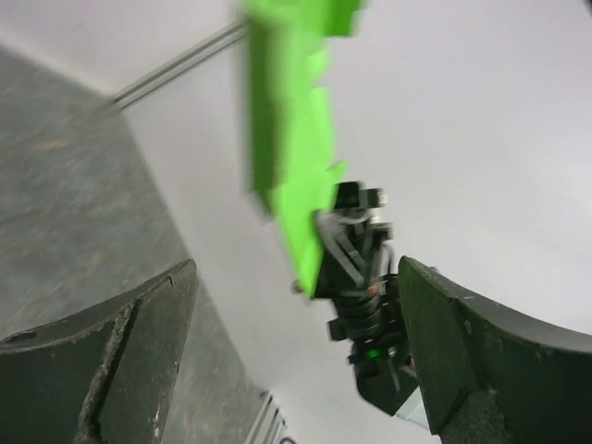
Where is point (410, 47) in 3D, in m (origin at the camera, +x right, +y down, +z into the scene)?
(0.217, -0.351, 0.722)

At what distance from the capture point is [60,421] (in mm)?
67

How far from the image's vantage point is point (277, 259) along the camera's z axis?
0.770 metres

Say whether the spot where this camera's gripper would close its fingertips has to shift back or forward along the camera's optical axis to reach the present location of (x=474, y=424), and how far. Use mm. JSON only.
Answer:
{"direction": "back", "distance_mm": 63}

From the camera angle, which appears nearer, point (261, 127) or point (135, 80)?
point (261, 127)

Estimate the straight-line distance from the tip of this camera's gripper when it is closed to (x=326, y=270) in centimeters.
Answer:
15.5

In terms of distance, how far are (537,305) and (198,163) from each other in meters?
0.749

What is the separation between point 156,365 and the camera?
4.25 inches

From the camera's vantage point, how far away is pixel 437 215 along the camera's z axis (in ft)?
2.362

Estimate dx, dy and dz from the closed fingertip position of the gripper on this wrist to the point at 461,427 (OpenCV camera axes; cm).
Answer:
(4.4, 3.4, -5.6)

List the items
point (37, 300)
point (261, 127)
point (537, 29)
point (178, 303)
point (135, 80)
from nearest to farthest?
point (178, 303), point (261, 127), point (37, 300), point (537, 29), point (135, 80)

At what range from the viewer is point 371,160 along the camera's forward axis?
2.414 ft

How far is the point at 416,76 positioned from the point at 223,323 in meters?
0.635

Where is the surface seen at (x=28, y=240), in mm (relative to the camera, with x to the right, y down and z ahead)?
(-306, 19, 401)

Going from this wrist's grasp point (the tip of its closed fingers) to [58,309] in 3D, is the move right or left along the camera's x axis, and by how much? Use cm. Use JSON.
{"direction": "left", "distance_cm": 26.6}

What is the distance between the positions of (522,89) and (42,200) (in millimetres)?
822

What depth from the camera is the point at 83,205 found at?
0.513 meters

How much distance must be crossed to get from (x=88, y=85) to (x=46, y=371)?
2.540ft

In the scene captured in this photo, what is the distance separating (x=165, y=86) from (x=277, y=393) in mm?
715

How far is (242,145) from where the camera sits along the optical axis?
0.779 meters

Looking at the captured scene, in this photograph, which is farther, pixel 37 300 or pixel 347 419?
pixel 347 419

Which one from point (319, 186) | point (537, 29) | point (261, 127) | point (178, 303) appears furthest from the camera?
point (537, 29)

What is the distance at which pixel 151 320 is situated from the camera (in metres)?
0.104

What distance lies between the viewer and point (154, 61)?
2.462 feet

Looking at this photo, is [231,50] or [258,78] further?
[231,50]

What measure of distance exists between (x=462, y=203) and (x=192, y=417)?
1.980 ft

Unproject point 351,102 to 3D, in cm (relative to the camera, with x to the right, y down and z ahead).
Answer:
(10.1, -24.7, 74.1)
